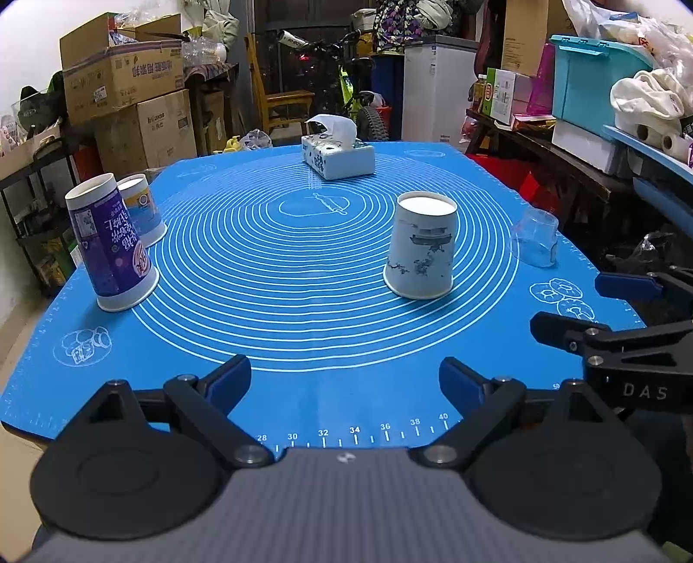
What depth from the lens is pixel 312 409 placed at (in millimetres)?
205

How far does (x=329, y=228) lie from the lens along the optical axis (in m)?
0.393

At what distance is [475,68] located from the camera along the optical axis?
1.211m

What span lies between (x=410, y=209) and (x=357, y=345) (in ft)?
0.383

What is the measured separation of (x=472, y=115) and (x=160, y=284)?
147.0cm

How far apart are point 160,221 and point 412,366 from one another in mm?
370

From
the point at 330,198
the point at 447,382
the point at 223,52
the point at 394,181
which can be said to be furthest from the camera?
the point at 223,52

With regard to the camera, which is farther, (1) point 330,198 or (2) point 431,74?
(2) point 431,74

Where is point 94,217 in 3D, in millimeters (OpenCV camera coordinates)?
(-230, -59, 223)

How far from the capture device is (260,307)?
0.284 m

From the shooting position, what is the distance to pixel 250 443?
6.3cm

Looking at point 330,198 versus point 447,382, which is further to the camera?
point 330,198

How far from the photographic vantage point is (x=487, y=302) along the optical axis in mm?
285

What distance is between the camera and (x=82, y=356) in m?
0.224

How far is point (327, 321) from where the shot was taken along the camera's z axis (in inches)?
10.63

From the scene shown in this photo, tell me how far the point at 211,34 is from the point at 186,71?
701 mm

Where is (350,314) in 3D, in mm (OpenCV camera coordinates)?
(3, 27, 276)

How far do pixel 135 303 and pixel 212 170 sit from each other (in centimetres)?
41.0

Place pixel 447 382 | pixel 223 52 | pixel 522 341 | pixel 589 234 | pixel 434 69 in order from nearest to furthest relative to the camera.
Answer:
pixel 447 382 < pixel 522 341 < pixel 589 234 < pixel 434 69 < pixel 223 52

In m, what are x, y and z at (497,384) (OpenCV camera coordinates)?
(0.051, 0.035, 0.099)

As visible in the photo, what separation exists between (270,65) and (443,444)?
3.386 meters

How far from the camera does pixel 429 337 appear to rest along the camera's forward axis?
25.4 centimetres

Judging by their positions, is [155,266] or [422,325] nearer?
[422,325]
